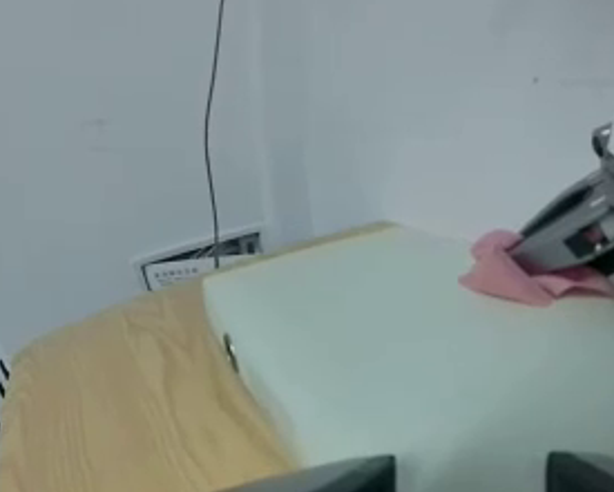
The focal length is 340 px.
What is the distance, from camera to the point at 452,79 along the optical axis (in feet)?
1.501

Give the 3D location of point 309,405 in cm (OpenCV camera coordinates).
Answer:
(-0.3, 7.6, 15.9)

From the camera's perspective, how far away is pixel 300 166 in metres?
0.882

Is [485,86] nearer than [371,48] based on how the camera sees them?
Yes

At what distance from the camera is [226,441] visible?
0.219 metres

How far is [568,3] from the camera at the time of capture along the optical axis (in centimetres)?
28.2

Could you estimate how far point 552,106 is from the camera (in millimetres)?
328

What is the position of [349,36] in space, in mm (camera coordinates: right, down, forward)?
(55, -417, 647)

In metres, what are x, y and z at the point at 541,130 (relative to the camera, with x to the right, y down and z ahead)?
(0.277, -0.159, 0.346)

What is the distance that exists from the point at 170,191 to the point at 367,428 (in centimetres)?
76.3

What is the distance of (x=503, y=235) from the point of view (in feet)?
0.786

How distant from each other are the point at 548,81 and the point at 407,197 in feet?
1.027

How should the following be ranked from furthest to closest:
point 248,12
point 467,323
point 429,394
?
point 248,12 > point 467,323 > point 429,394

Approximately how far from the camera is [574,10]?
0.907ft

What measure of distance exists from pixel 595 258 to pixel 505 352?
123 mm

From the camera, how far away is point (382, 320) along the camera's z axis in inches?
8.55

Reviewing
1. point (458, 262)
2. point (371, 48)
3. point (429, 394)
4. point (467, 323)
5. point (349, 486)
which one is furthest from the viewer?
point (371, 48)

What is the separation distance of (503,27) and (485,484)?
0.510 metres

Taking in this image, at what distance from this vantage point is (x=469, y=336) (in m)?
0.183

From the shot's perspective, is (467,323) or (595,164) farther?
(595,164)

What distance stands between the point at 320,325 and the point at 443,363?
87 millimetres

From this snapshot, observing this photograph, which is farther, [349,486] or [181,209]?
[181,209]

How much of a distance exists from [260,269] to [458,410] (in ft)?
0.750
